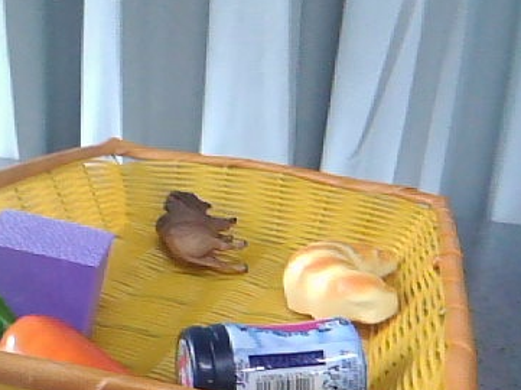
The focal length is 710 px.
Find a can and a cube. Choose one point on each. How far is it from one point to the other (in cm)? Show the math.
Can: at (312, 360), depth ≈ 31.3 cm
Cube: at (44, 263), depth ≈ 34.0 cm
Gap in the image plane ≈ 13.4 cm
Depth gap = 34.0 − 31.3 = 2.7 cm
Straight-line distance = √(gap in the image plane² + depth gap²) = √(13.4² + 2.7²) = 13.7 cm
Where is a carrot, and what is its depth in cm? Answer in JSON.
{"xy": [36, 335], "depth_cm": 30.4}
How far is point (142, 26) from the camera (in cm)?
74.4
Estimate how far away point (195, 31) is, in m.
0.744
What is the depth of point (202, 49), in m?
0.749
